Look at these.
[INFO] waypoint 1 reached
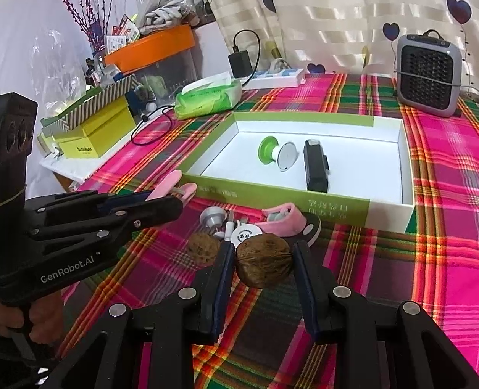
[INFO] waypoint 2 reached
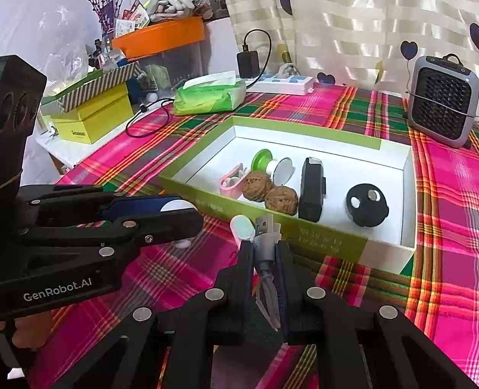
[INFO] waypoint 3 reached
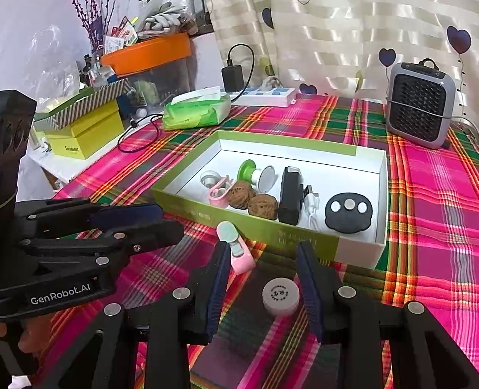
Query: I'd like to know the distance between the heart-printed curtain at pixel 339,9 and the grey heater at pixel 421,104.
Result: about 30.2 centimetres
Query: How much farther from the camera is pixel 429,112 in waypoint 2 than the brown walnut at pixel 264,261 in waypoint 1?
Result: 15.2 centimetres
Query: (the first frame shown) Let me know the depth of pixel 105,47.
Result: about 55.2 centimetres
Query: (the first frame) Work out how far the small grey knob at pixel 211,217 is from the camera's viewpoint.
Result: about 22.1 centimetres
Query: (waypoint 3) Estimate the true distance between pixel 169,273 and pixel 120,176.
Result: about 24.0 centimetres
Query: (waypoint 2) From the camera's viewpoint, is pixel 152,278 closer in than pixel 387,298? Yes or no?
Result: no
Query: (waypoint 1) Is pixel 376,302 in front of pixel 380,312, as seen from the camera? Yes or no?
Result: no
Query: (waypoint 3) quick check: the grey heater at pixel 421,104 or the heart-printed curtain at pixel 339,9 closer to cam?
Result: the grey heater
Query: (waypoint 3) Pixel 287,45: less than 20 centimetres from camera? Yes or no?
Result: no
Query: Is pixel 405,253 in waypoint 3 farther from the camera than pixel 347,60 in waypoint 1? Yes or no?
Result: no
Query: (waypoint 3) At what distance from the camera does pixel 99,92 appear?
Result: about 45.0 centimetres
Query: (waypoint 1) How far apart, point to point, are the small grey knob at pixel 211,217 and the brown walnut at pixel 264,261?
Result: about 11.7 centimetres
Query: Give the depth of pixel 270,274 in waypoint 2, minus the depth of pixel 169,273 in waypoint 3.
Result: -9.8 centimetres
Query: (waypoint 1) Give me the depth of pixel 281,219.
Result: about 17.8 centimetres
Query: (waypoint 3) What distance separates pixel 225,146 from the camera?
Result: about 36.2 centimetres
